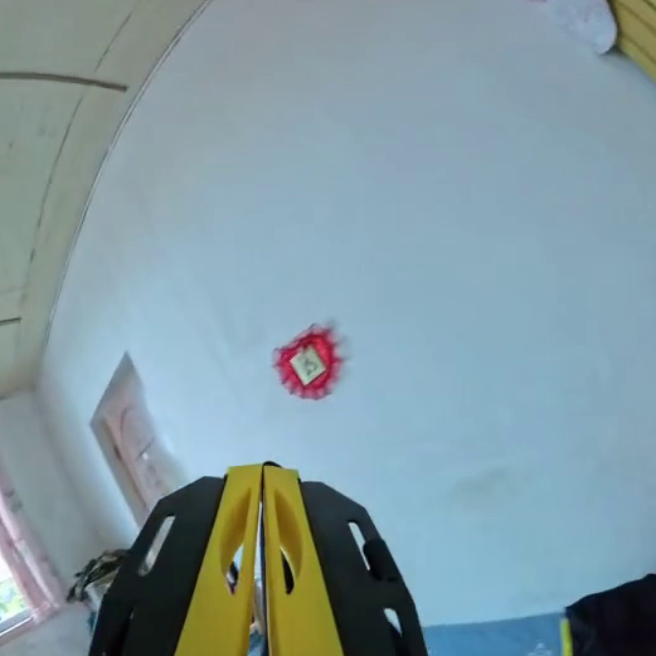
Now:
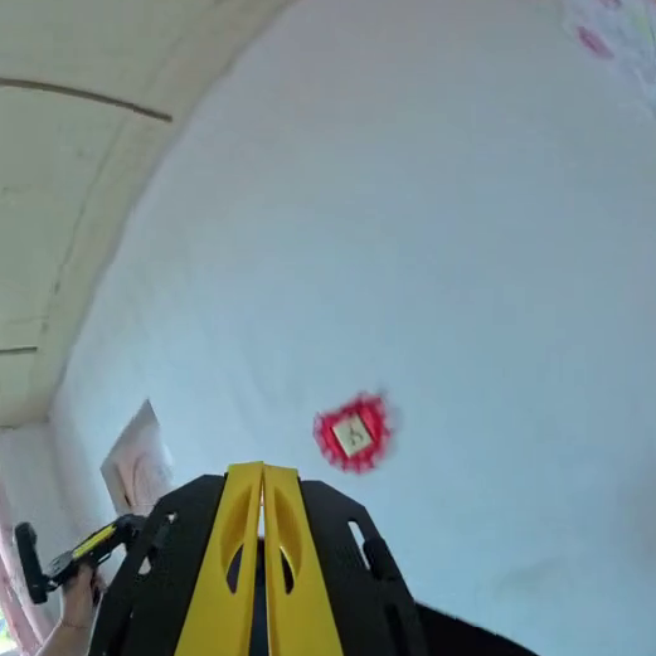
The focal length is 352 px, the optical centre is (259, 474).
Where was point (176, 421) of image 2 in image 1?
[156, 369]
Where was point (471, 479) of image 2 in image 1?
[412, 394]
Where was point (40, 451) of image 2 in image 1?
[30, 417]
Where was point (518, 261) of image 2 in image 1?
[443, 202]
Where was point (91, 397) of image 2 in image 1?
[74, 357]
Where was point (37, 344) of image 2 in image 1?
[19, 313]
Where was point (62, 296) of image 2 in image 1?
[37, 265]
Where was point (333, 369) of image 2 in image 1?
[288, 308]
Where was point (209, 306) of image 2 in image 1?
[177, 261]
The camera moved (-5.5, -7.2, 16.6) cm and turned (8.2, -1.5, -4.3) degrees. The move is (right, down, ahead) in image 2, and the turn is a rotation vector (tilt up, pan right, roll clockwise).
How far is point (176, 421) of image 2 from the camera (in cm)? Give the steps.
Match in image 1: (156, 369)
Lens distortion: small
Without the rotation = (156, 369) rotated by (-8.2, 1.5, 4.3) degrees = (175, 416)
Shift in y = 416 − 421 = -5 px, too small to triangulate
Depth by eye ≈ 168.3 cm
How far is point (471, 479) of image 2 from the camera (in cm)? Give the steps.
Match in image 1: (412, 394)
Lens distortion: too large to triangulate
Depth by eye ≈ 81.1 cm
